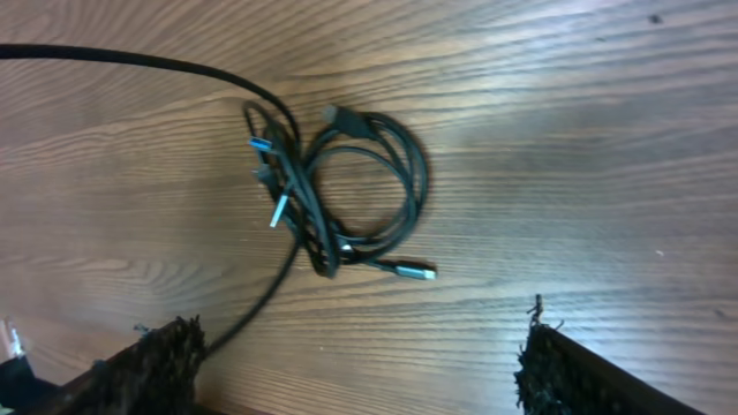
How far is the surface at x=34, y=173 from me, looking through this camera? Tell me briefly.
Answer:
The surface at x=34, y=173 lies at roughly 50.3 cm from the camera.
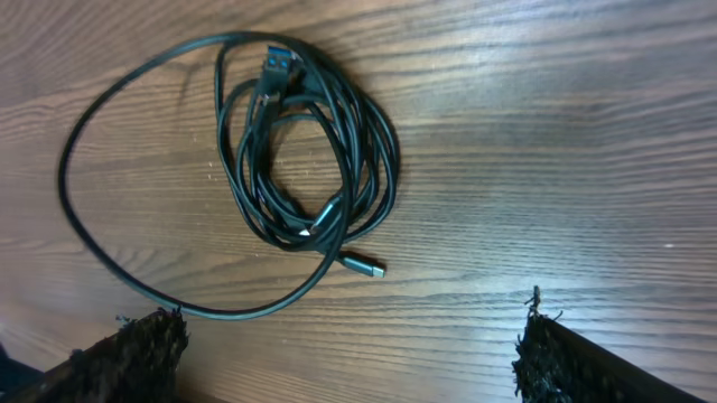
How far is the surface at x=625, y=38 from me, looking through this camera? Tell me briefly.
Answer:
The surface at x=625, y=38 lies at roughly 15.0 cm from the camera.
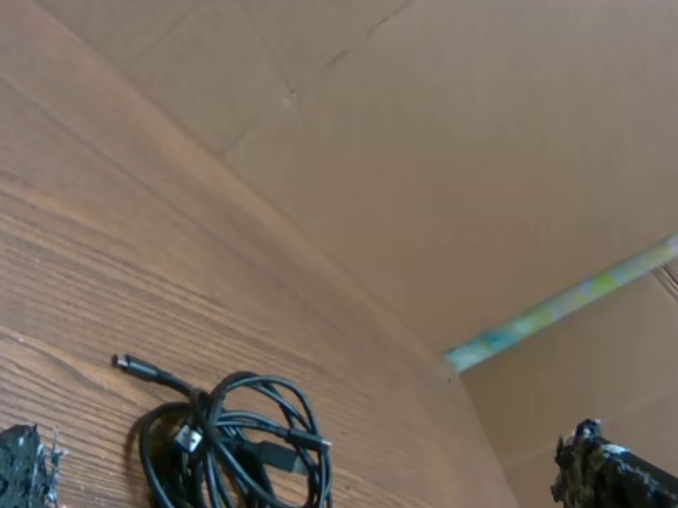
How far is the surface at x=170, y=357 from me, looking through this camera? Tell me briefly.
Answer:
The surface at x=170, y=357 lies at roughly 36.9 cm from the camera.
